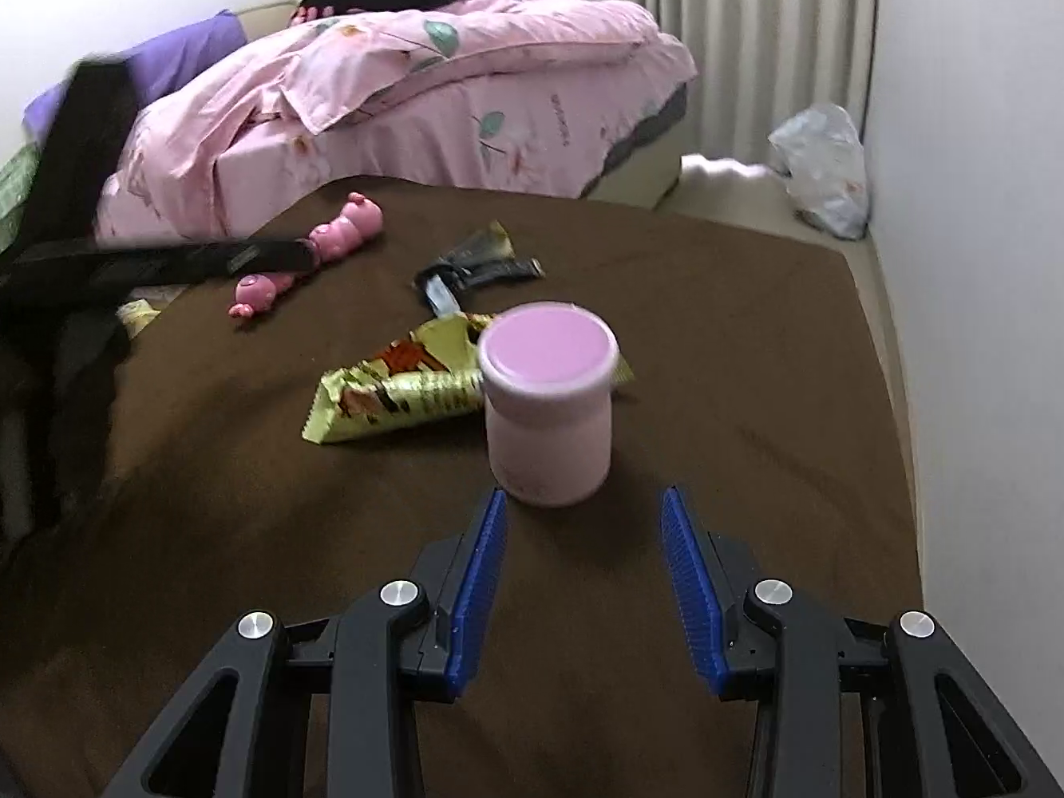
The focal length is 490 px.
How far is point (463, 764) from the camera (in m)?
0.12
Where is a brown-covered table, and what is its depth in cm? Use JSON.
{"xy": [742, 351], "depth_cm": 27.7}
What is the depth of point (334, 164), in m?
0.48
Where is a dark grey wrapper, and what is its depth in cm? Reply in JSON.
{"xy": [474, 262], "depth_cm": 31.3}
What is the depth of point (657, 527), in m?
0.20
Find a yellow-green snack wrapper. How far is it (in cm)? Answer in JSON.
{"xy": [392, 390], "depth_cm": 21.2}
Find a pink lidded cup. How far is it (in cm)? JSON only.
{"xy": [547, 416], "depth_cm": 16.7}
